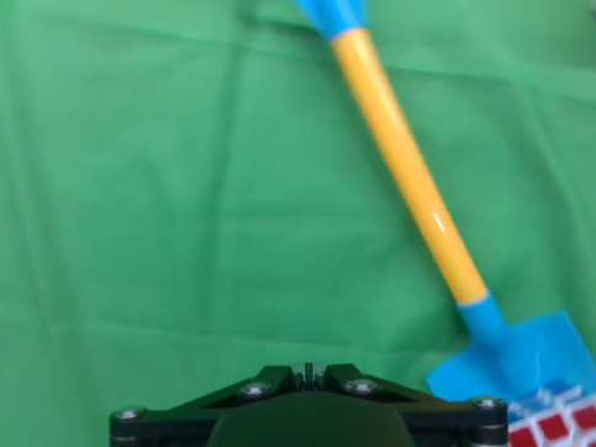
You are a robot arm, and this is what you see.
What's the camera's distance to the point at [57, 253]?
(a) 23.4 cm
(b) 55.8 cm
(c) 86.0 cm
(d) 36.1 cm
(d)
Distance of the point at [466, 191] from the lens?
(a) 24.5 cm
(b) 34.8 cm
(c) 70.7 cm
(d) 49.6 cm
(b)
Not the pixel distance, the real one: how far is the point at [466, 191] from the point at [587, 245]?
(a) 5.3 cm
(b) 8.2 cm
(b)
Tell me the distance from the camera to the point at [297, 93].
(a) 75.3 cm
(b) 16.2 cm
(c) 34.9 cm
(d) 162.5 cm
(c)
Depth to the point at [587, 245], please.
(a) 34.5 cm
(b) 18.8 cm
(a)
How far away from the viewer does the point at [451, 58] sit?
(a) 52.8 cm
(b) 22.3 cm
(c) 34.3 cm
(d) 14.5 cm
(c)
